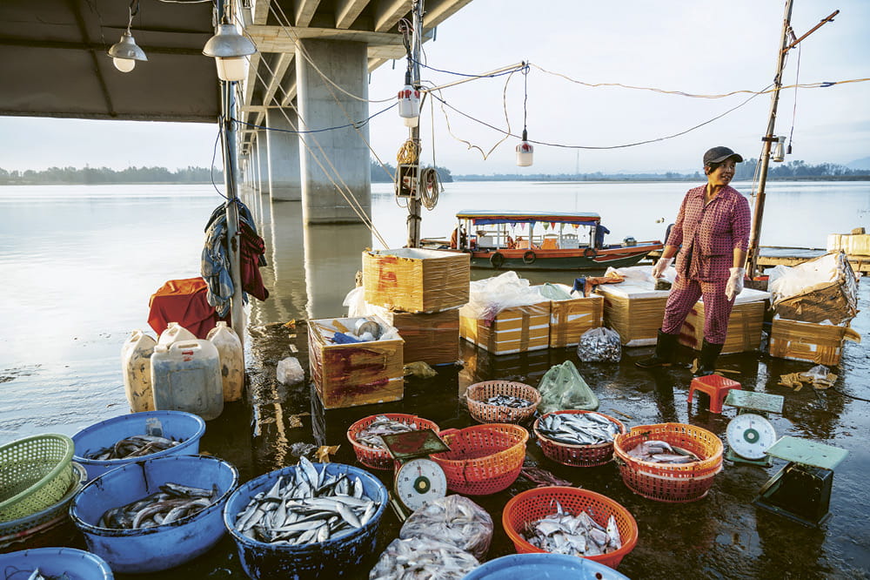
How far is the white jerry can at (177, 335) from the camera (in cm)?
442.6
